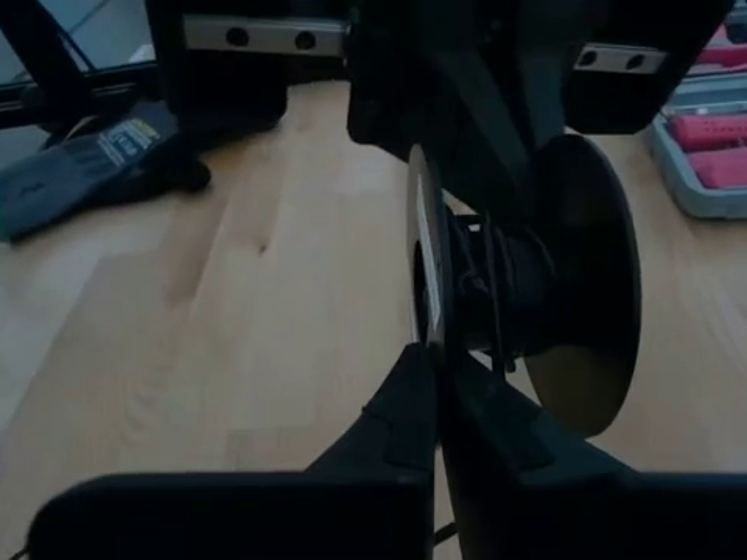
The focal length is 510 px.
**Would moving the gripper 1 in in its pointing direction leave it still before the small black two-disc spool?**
no

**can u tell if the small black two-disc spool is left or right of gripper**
right

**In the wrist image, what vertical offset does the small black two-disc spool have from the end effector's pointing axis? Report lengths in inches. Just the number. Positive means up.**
+0.5

